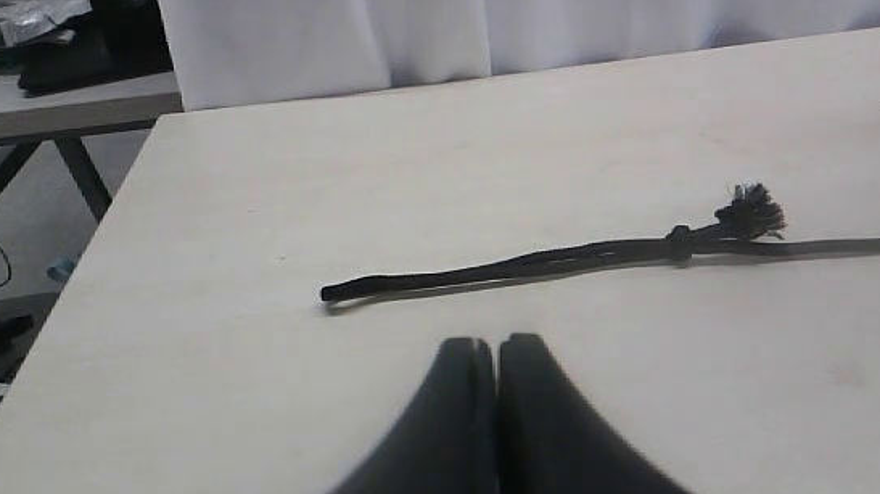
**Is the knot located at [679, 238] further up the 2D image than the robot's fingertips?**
Yes.

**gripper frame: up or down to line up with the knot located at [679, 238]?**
Move the gripper down.

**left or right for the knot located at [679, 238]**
It's right for the knot located at [679, 238].

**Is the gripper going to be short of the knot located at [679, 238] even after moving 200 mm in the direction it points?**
Yes.

